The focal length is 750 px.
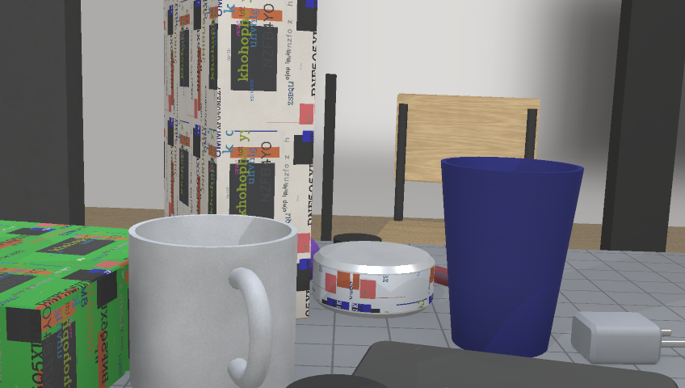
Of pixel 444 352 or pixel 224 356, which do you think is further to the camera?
pixel 444 352

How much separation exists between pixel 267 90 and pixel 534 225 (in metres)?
0.175

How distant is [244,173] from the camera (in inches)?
17.78

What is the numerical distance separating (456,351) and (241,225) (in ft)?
0.452

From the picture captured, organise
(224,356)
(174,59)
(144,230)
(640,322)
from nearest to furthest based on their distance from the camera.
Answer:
1. (224,356)
2. (144,230)
3. (640,322)
4. (174,59)

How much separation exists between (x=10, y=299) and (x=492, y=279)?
24.5cm

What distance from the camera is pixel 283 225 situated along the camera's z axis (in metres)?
0.398

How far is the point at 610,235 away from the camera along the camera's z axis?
2.663 m

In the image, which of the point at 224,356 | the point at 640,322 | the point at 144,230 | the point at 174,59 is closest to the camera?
the point at 224,356

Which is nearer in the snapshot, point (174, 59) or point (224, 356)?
point (224, 356)

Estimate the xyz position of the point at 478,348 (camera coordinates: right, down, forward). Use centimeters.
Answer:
(7.8, 8.9, 42.9)

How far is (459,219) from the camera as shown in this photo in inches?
16.59

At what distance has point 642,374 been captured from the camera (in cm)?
38.6

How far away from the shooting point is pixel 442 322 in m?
0.485

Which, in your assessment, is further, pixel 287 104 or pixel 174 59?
pixel 174 59

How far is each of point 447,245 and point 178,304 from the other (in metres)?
0.171

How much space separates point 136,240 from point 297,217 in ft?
0.454

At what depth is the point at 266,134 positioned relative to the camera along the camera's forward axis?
0.454 m

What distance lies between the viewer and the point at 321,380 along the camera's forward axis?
31.4 cm

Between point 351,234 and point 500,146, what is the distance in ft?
5.522

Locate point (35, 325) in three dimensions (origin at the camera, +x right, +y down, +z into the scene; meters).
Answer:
(-0.124, 0.053, 0.303)

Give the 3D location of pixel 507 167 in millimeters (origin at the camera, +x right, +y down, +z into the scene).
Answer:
(105, -17, 474)

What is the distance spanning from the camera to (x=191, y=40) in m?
0.490
